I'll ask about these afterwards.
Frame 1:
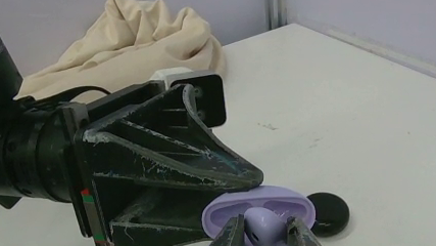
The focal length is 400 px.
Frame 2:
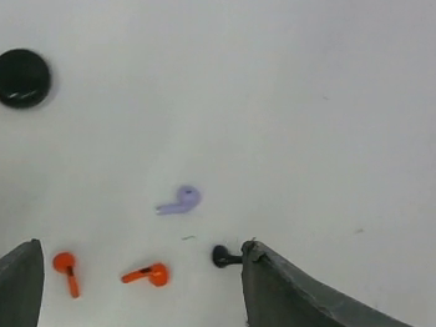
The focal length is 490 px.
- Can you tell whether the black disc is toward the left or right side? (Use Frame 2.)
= left
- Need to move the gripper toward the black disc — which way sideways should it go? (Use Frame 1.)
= right
